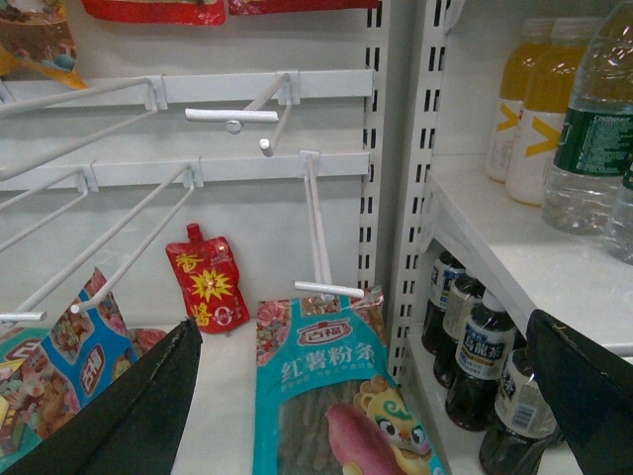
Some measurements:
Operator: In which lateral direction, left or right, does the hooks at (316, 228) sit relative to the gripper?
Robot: Left
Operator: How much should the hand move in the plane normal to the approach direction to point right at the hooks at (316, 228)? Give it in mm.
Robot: 14 millimetres to the left; 87 millimetres down
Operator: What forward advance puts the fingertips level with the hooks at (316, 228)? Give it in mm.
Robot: 225 millimetres
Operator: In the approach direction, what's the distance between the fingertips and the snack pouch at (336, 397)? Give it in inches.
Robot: 9.2 inches
